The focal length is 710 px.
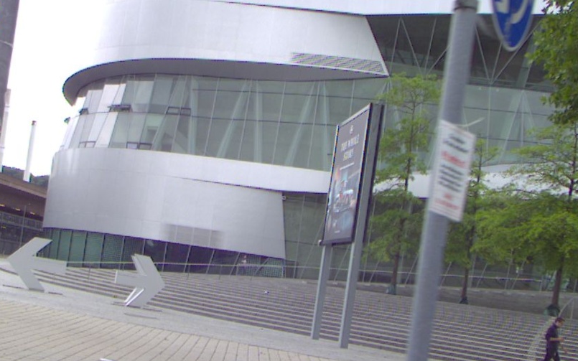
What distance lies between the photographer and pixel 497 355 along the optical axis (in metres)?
23.6

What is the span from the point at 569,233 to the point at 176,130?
38652 millimetres

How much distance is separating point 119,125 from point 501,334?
1834 inches

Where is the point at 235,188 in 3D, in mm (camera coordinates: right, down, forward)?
(-4841, 738, 63124)

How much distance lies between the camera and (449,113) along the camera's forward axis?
8.37 feet

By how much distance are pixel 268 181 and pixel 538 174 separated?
30.2m

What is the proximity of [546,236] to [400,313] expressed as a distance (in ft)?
24.6

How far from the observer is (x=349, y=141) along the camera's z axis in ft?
69.8

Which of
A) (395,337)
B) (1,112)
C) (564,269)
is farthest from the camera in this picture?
(564,269)

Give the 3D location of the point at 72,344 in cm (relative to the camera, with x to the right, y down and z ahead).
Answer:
(-332, 242, 1040)

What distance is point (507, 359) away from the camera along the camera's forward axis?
23.3 meters

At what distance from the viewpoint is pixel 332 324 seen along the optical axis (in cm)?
2689

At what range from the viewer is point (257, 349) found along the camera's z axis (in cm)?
1396

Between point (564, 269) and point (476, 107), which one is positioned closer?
point (476, 107)

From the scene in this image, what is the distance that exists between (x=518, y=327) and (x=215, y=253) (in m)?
36.7

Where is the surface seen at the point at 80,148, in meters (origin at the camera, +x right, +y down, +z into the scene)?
(-20.46, -3.10, 68.31)

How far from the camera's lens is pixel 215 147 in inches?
2504

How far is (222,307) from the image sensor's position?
95.7 ft

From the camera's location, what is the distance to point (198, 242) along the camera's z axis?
62.4 meters

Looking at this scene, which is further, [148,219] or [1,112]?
[148,219]

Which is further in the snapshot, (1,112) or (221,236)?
(221,236)

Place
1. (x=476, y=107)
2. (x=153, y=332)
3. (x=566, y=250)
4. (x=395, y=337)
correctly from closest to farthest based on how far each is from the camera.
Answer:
(x=476, y=107), (x=153, y=332), (x=395, y=337), (x=566, y=250)

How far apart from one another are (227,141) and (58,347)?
54.4 m
